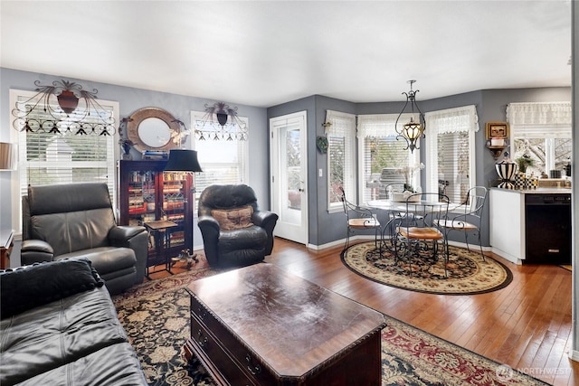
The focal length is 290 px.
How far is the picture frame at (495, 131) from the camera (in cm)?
429.1
